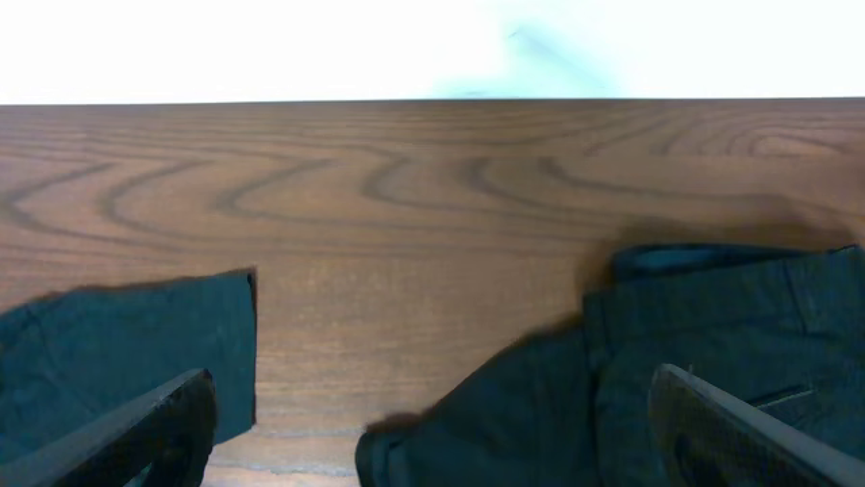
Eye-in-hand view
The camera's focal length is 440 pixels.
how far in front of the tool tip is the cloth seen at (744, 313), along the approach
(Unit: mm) 194 millimeters
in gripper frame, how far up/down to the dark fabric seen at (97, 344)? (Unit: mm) 158 millimeters down
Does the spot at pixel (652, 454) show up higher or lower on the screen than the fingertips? lower
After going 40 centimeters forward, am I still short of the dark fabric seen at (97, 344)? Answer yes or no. no
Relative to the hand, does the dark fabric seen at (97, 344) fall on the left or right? left
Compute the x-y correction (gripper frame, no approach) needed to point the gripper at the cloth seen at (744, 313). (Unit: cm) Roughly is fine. 23 centimeters to the right and 11 centimeters down
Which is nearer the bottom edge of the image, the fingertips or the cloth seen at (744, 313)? the fingertips
